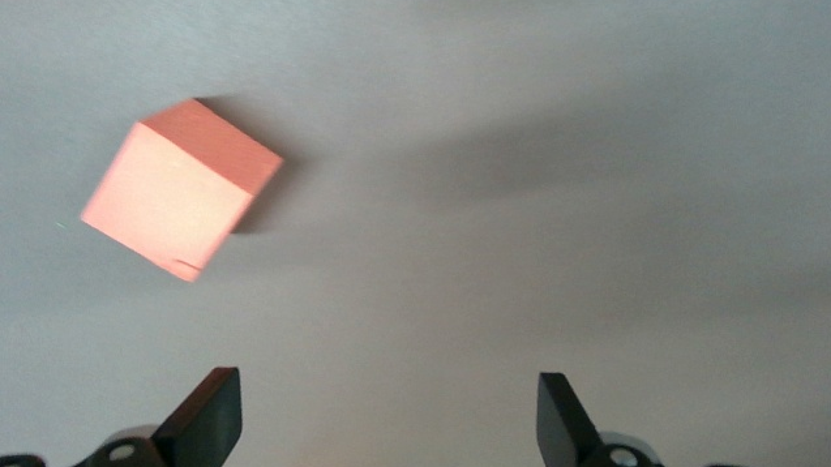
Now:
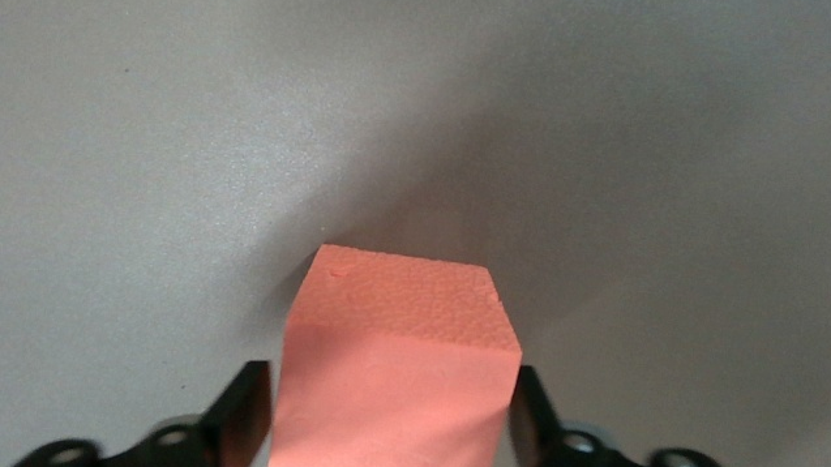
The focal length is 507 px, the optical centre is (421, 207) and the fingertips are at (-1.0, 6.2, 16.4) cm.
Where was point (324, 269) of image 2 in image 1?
[181, 110]
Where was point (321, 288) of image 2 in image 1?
[169, 117]
